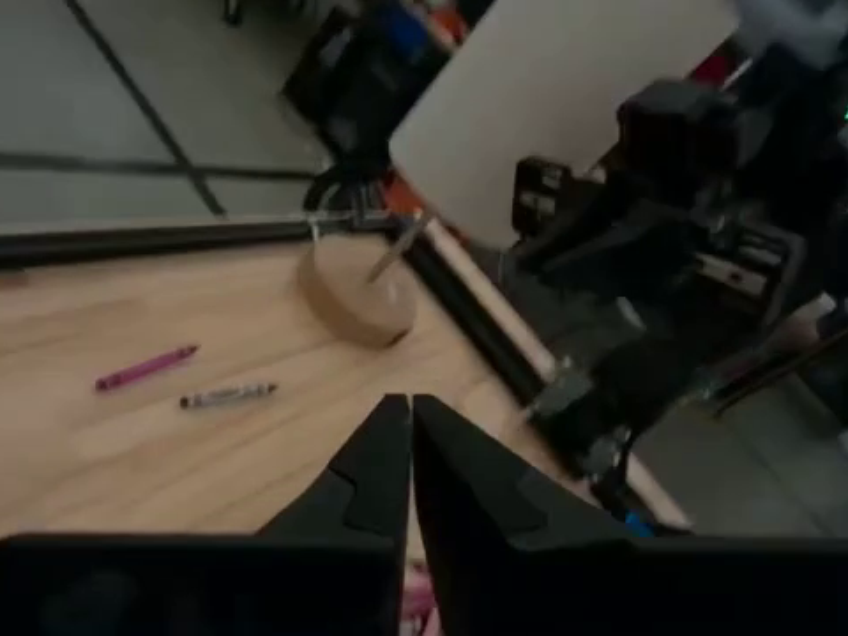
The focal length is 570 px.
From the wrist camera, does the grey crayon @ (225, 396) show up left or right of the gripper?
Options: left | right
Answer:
left
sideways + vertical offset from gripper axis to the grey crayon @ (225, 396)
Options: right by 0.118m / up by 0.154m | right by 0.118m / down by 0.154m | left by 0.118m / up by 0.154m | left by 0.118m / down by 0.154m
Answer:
left by 0.118m / down by 0.154m
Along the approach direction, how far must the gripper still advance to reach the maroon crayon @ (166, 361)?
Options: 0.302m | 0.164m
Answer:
0.302m
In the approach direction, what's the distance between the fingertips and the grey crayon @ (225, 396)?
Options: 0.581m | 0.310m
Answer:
0.310m
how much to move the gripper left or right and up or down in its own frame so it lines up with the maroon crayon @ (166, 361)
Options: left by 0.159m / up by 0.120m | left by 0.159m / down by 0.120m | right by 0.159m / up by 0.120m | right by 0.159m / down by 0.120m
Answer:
left by 0.159m / down by 0.120m
